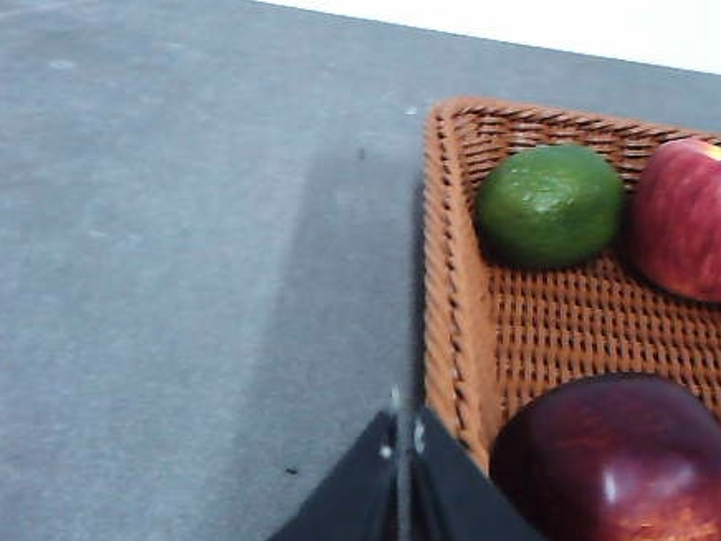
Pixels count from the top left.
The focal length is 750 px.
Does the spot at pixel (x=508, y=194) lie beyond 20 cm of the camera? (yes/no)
Yes.
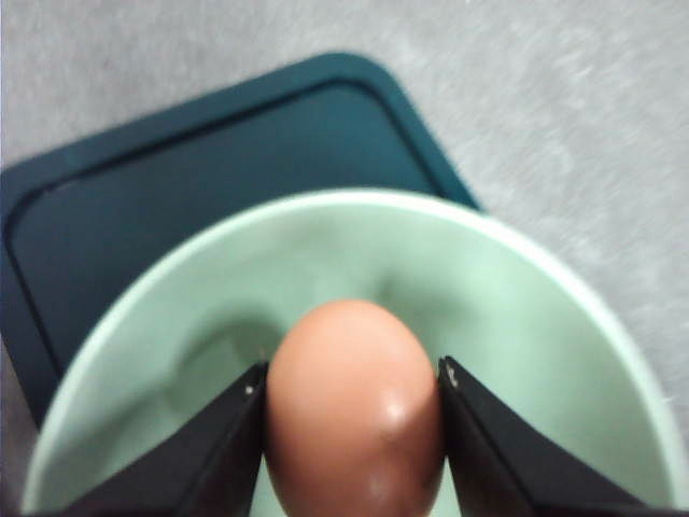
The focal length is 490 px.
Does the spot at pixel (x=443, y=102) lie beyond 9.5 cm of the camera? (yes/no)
Yes.
